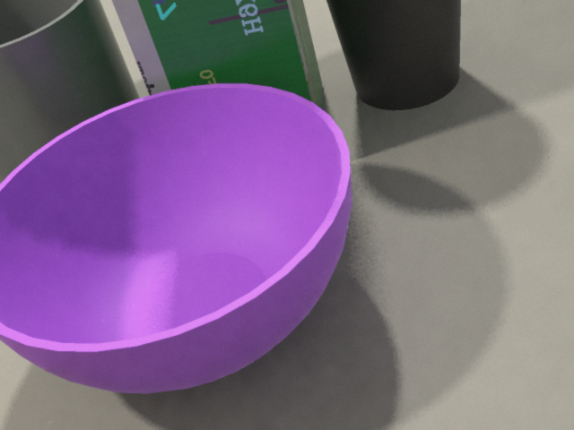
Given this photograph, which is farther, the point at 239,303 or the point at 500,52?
the point at 500,52

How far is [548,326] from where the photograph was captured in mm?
275

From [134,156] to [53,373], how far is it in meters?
0.117

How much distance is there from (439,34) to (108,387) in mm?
222

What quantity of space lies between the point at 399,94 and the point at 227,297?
0.461ft

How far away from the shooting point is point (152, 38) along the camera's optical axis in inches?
12.89

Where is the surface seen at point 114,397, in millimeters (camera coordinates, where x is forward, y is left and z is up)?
(295, 64, -68)

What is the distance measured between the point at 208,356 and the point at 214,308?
0.074 m

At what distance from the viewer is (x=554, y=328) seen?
27.4cm

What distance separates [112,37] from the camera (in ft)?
1.296

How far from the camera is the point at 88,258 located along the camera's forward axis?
332mm

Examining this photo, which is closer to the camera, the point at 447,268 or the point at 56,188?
the point at 447,268

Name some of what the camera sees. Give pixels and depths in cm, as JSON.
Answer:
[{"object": "bowl", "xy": [172, 236], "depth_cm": 34.6}]

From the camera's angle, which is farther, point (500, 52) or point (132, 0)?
point (500, 52)

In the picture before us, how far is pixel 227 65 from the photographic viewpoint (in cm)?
33.6

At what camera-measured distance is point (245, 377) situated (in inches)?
11.34

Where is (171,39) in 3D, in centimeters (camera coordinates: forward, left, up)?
(32.8, 4.8, 7.3)

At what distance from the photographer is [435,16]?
0.360 meters
